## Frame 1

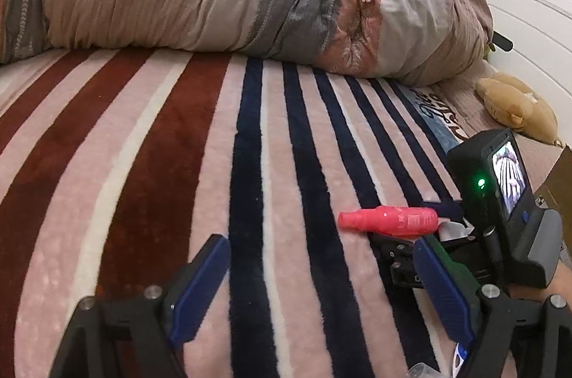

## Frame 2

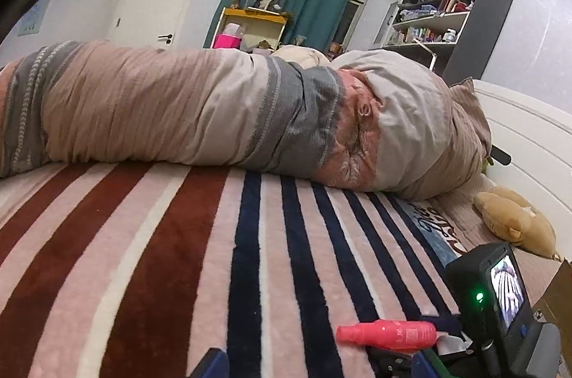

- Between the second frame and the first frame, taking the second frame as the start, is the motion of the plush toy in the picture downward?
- no
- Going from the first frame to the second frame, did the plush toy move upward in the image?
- no
